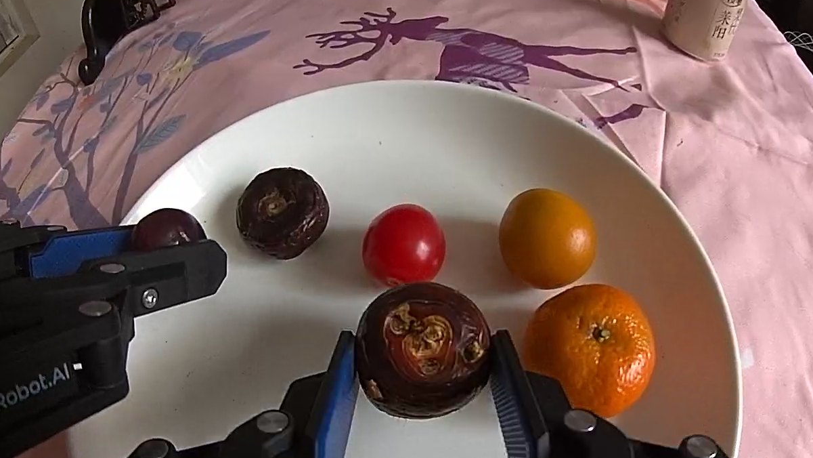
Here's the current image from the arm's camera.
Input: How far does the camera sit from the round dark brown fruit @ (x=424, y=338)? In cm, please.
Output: Maybe 10.9 centimetres.
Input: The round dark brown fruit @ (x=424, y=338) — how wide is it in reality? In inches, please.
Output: Roughly 1.4 inches.
